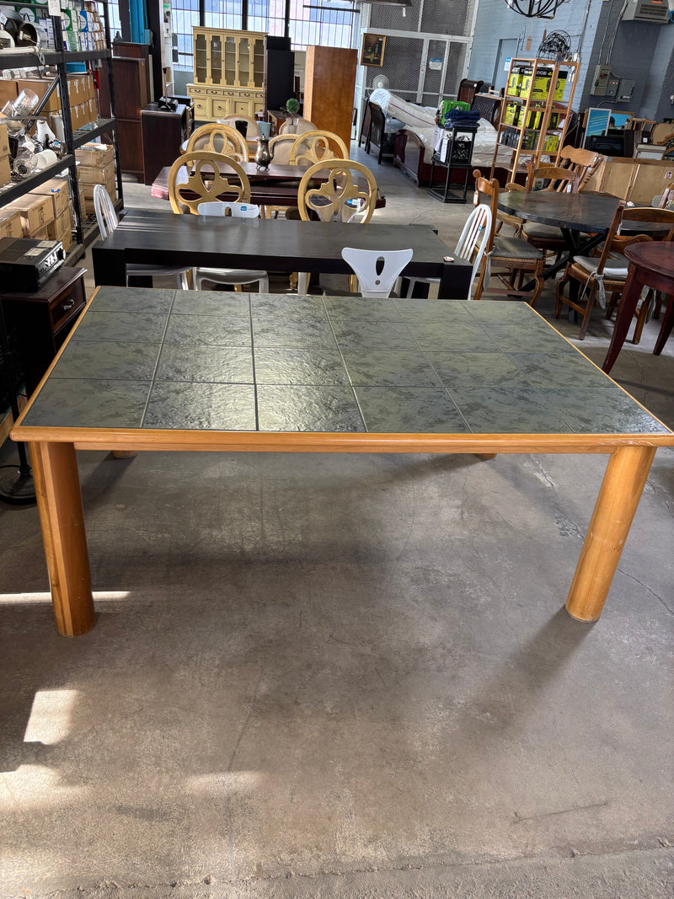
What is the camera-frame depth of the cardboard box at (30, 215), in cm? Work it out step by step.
Edge pixels: (0, 216), (54, 216)
Actual size across the line of sight ≈ 36.4 cm
Apparent size = 54 − 0 = 54 px
Focal length ≈ 660 px
Distance = focal length × actual size ÷ apparent size = 660 × 36.4 ÷ 54 = 444.9 cm
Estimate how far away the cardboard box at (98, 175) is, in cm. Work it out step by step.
Edge pixels: (78, 176), (115, 173)
Actual size across the line of sight ≈ 35.3 cm
Apparent size = √((115 − 78)² + (176 − 173)²) = 37 px
Distance = focal length × actual size ÷ apparent size = 660 × 35.3 ÷ 37 = 629.7 cm
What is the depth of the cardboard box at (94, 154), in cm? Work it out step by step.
Edge pixels: (74, 153), (114, 155)
Actual size across the line of sight ≈ 37.2 cm
Apparent size = √((114 − 74)² + (155 − 153)²) = 40 px
Distance = focal length × actual size ÷ apparent size = 660 × 37.2 ÷ 40 = 613.8 cm
